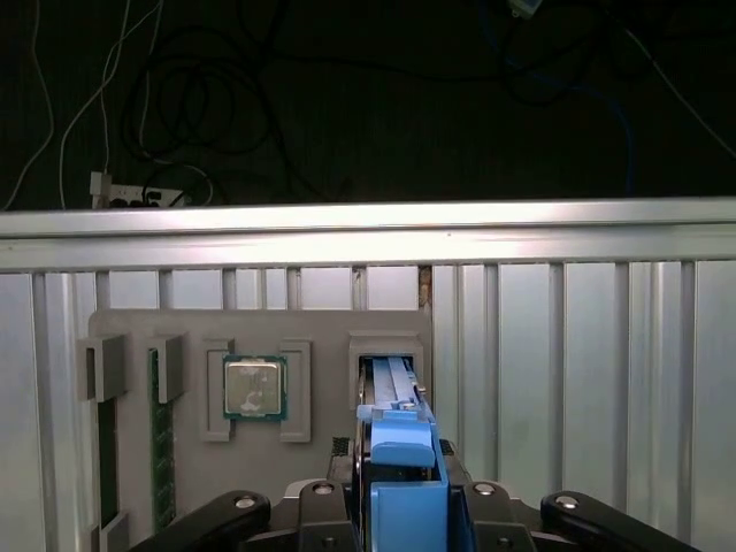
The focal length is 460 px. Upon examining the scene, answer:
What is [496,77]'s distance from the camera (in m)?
1.096

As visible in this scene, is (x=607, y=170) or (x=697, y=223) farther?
(x=607, y=170)

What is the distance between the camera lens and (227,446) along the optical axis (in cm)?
27.1

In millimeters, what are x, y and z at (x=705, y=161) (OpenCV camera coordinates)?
(828, -296, 1102)

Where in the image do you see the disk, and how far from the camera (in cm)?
(391,380), 19.5 cm

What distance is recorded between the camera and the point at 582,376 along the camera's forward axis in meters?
0.279

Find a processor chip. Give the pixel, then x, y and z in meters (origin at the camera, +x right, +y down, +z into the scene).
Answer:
(253, 385), at (-0.065, 0.059, 0.259)

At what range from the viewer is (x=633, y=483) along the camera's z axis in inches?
11.08

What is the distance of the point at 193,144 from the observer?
1119 millimetres

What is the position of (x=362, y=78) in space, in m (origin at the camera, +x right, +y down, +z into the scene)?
(-0.012, -0.494, 1.101)

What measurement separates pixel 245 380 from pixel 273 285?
0.058m

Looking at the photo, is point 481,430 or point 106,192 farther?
point 106,192

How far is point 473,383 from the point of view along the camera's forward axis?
28.0cm

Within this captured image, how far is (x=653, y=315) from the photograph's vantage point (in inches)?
10.89

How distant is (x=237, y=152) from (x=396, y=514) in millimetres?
1120

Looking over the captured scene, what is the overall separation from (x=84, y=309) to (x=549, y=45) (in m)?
1.174

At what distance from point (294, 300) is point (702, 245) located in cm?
25.0

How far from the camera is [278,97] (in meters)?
1.107
